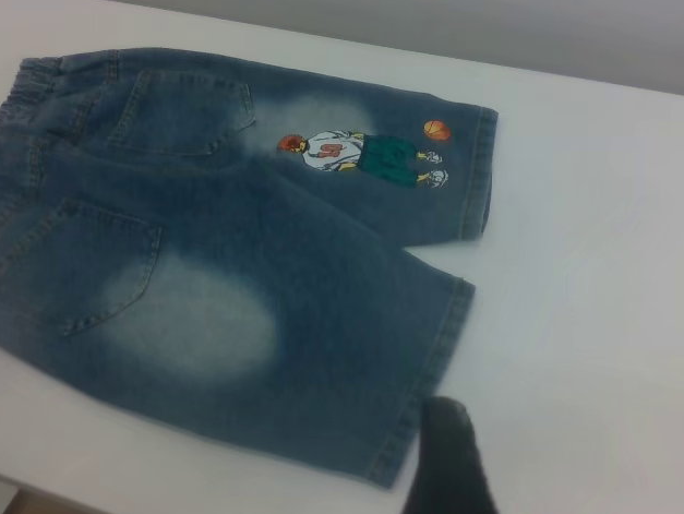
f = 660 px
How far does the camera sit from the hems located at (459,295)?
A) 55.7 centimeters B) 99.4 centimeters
A

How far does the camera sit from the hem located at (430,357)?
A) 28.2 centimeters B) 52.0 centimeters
B

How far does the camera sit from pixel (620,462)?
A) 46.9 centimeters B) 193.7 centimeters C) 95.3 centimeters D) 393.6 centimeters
A

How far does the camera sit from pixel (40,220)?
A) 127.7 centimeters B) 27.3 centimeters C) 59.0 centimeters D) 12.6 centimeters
C

